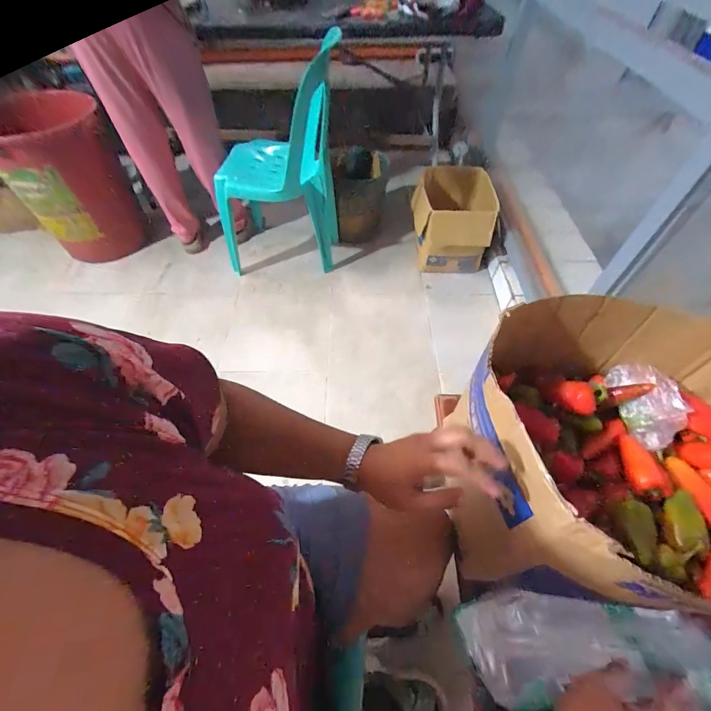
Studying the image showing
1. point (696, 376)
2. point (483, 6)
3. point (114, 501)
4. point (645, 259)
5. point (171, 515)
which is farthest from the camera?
point (483, 6)

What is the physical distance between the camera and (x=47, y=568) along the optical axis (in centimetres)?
14.8

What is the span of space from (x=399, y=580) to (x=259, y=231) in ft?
5.476

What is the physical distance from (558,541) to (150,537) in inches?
12.97

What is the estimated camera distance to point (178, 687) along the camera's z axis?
17.0 cm

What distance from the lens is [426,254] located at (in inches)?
57.18

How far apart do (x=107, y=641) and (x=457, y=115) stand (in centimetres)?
252.0

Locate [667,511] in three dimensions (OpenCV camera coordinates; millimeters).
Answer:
(401, 200, 444)

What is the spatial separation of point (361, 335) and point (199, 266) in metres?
0.785

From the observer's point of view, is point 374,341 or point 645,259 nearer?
point 645,259

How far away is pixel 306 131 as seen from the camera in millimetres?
1360

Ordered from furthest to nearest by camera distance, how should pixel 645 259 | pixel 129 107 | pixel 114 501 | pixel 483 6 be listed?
pixel 483 6, pixel 129 107, pixel 645 259, pixel 114 501

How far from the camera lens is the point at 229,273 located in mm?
1544

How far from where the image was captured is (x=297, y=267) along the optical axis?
1533 mm

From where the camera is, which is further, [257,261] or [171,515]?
[257,261]

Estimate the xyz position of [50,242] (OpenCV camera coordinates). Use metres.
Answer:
(-1.313, -0.487, 1.486)

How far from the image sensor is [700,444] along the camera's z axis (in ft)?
1.630

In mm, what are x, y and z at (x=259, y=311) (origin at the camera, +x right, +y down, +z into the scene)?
(-430, -196, 1550)

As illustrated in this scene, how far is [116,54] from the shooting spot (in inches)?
43.15

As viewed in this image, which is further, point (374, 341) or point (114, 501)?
point (374, 341)

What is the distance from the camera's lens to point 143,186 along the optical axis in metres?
1.543

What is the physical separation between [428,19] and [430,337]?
1.207m

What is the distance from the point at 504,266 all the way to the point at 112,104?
5.297ft
